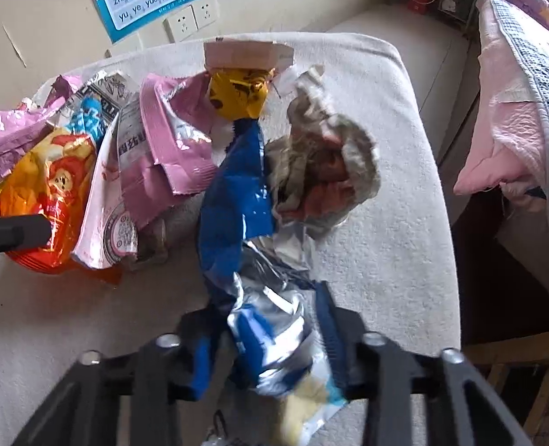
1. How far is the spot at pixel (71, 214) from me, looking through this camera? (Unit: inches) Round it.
Approximately 5 inches.
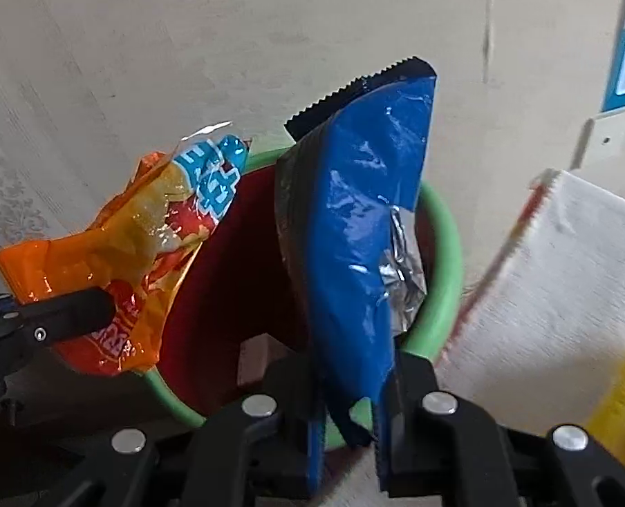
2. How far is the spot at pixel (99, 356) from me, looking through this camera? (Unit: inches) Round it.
Approximately 7 inches.
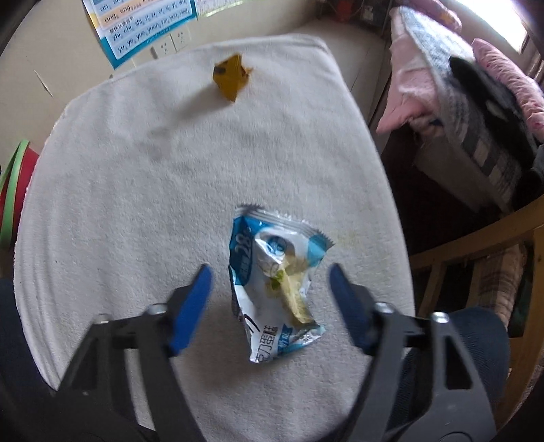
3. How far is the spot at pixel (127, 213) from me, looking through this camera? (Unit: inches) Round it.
Approximately 6 inches.
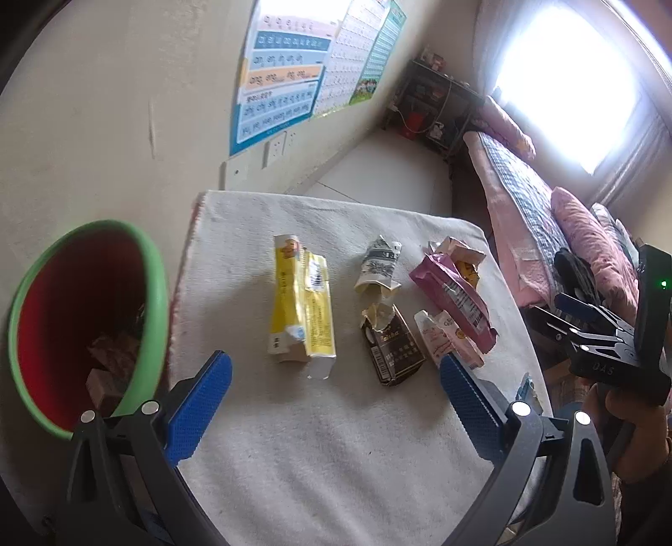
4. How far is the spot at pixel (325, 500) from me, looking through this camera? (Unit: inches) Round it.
Approximately 7 inches.
